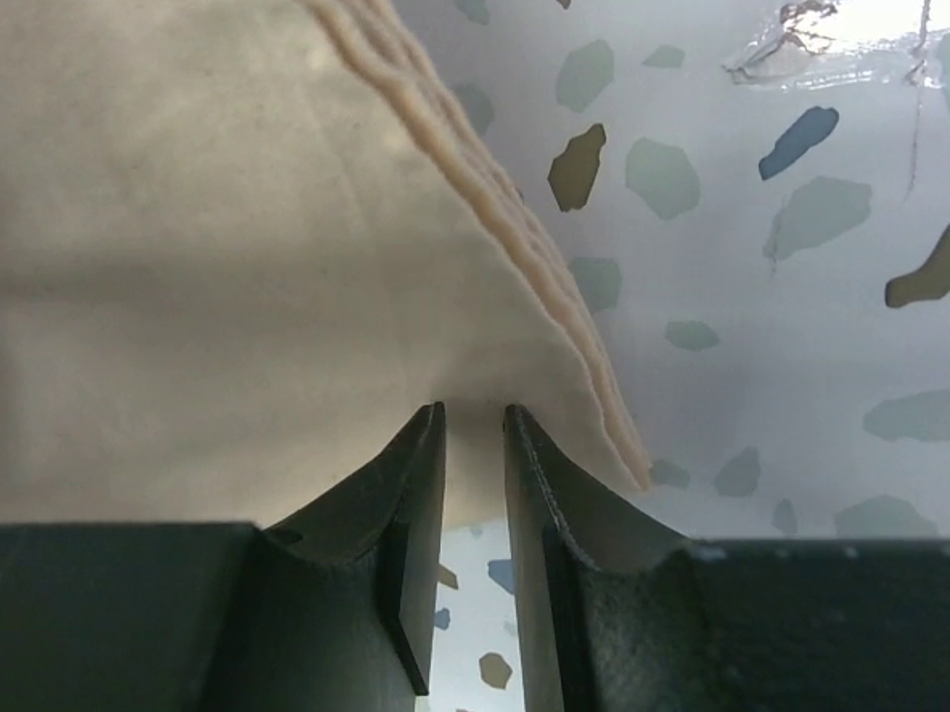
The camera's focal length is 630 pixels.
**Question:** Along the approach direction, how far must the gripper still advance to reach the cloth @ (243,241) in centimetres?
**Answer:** Approx. 4.9cm.

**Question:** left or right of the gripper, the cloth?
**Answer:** Left, no doubt.

